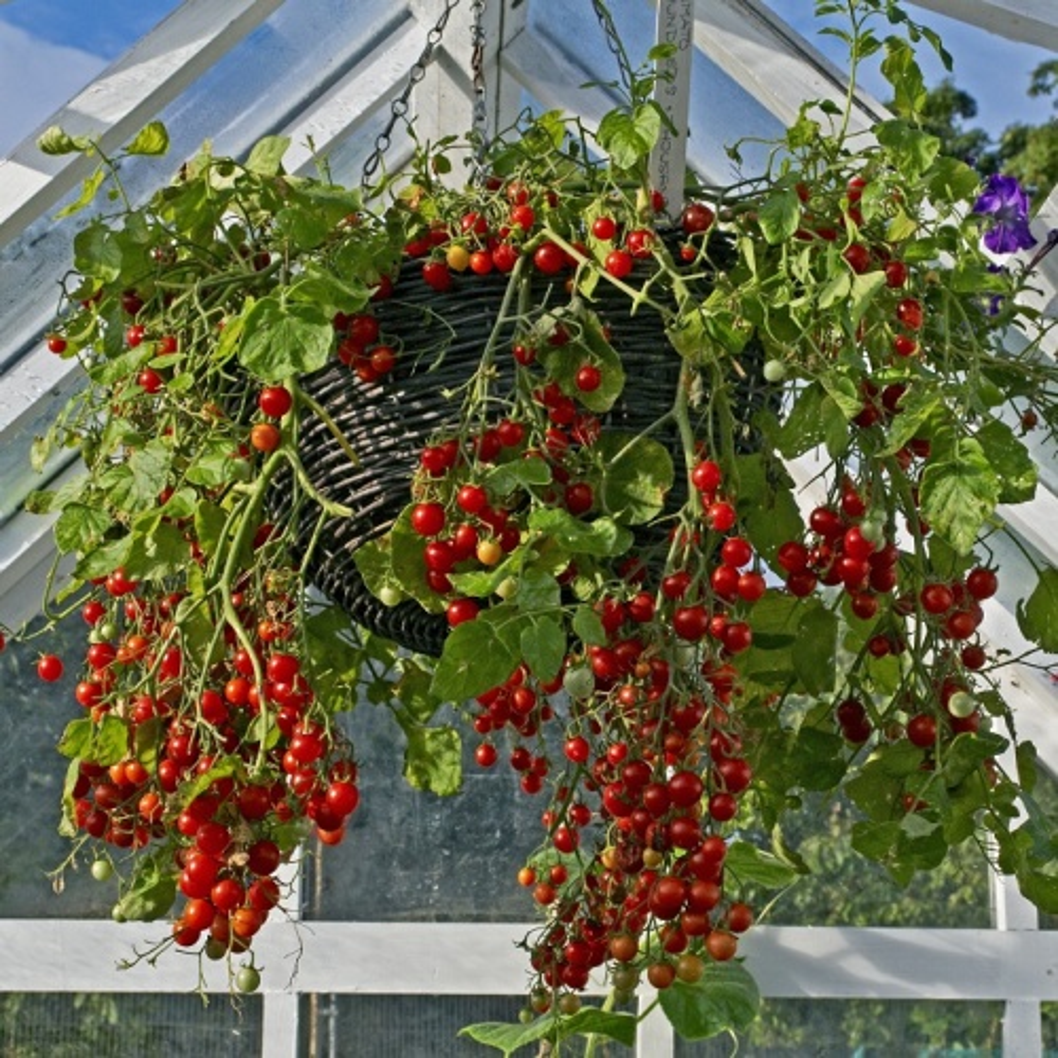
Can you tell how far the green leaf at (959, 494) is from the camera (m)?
1.69m
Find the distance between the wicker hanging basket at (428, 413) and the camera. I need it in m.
1.85m
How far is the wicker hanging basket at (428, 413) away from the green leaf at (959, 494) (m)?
0.35m
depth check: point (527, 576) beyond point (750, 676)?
no
